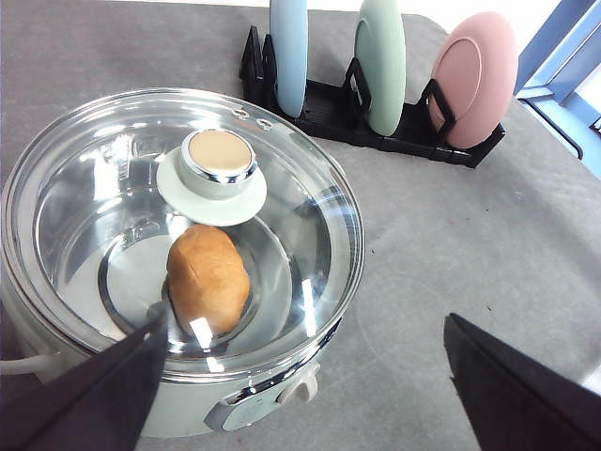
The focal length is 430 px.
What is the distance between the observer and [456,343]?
0.382ft

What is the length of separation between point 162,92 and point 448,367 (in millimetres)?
398

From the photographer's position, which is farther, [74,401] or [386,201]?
[386,201]

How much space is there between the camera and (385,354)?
1.492ft

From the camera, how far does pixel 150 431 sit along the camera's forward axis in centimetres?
29.9

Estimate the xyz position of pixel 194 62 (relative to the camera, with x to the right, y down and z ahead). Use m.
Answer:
(-0.178, -0.245, 0.647)

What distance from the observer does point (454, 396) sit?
1.488 ft

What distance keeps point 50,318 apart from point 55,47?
476 mm

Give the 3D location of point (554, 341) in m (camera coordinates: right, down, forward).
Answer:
(0.313, 0.151, 0.555)

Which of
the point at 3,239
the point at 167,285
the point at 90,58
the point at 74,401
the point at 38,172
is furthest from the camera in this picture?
the point at 90,58

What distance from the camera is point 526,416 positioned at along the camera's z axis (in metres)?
0.087

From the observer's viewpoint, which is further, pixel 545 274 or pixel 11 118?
pixel 545 274

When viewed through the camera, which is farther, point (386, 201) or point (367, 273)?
point (386, 201)

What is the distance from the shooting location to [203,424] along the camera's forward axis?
0.296 metres

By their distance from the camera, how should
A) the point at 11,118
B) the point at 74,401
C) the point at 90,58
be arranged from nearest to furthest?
1. the point at 74,401
2. the point at 11,118
3. the point at 90,58

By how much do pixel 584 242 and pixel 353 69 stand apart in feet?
1.585

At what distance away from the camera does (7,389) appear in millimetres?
319

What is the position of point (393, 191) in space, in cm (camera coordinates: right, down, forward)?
(12.0, -5.0, 62.9)

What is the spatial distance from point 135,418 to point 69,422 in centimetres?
2.7

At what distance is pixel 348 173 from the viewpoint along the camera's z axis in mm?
616

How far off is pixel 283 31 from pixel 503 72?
309 millimetres

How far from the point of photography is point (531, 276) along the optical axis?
620mm

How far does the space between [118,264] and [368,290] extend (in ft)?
0.884
